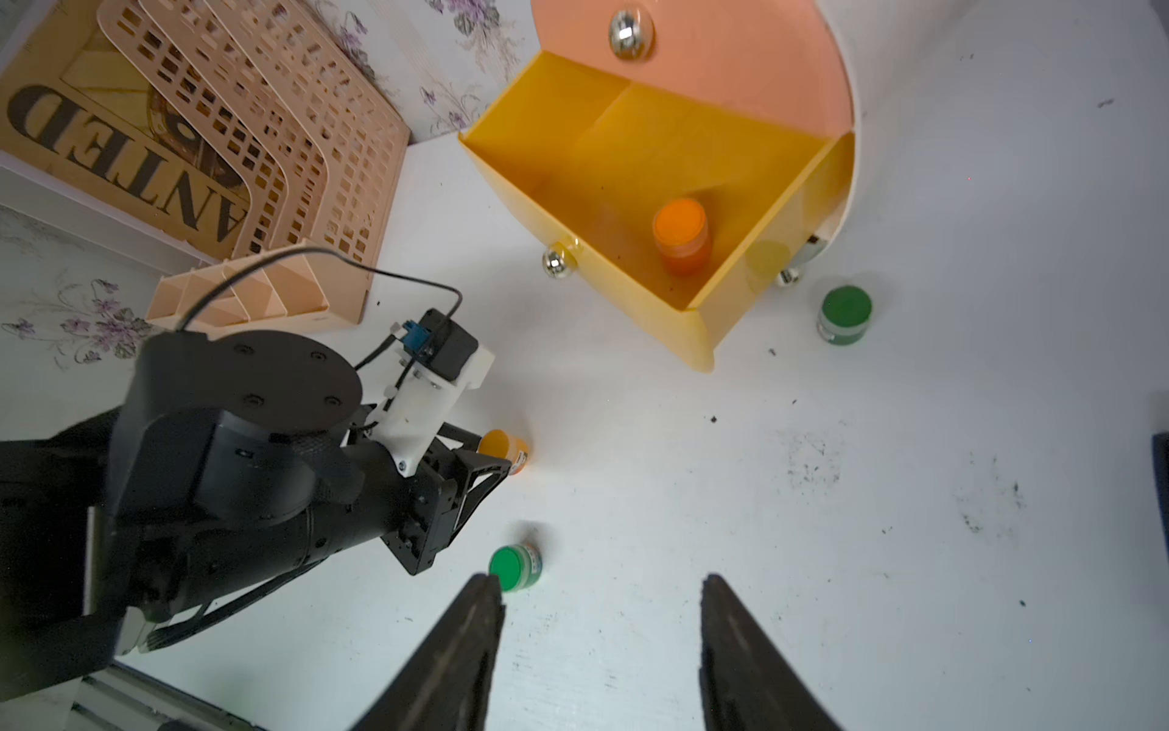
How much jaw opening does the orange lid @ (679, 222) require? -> approx. 3 cm
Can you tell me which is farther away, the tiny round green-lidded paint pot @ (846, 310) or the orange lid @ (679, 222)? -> the tiny round green-lidded paint pot
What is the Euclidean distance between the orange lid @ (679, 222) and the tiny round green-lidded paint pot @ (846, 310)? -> approx. 14 cm
